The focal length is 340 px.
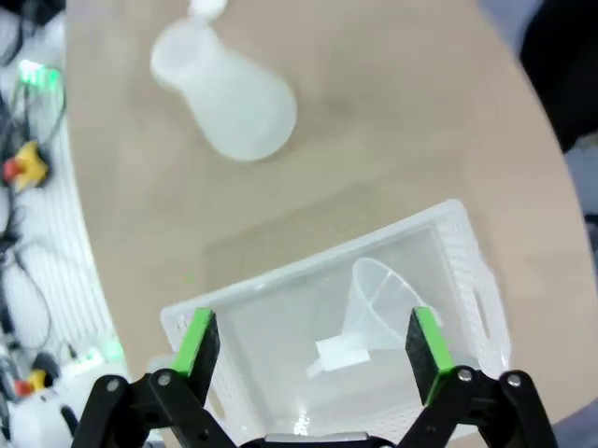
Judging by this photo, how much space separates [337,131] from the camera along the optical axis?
1.139 feet

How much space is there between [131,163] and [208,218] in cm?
14.0

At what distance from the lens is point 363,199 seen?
342mm

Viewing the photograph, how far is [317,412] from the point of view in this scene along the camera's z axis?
1.146 feet

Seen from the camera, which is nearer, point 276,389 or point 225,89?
point 225,89

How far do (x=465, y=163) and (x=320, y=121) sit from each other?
16.2cm

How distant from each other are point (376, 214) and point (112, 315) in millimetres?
364

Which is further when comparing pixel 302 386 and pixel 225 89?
pixel 302 386

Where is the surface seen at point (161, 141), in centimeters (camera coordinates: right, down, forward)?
(-17.6, -11.1, 38.8)

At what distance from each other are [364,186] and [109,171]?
33.4cm

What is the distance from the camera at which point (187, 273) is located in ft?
1.239

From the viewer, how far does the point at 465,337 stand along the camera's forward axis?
1.049 feet

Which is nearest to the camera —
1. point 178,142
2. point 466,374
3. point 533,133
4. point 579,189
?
point 466,374

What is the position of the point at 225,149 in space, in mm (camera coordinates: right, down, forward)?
(-80, -85, 344)

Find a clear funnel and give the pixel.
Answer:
[378,299]

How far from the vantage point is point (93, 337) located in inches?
22.25

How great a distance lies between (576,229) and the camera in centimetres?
29.4

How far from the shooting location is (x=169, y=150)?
1.264 feet
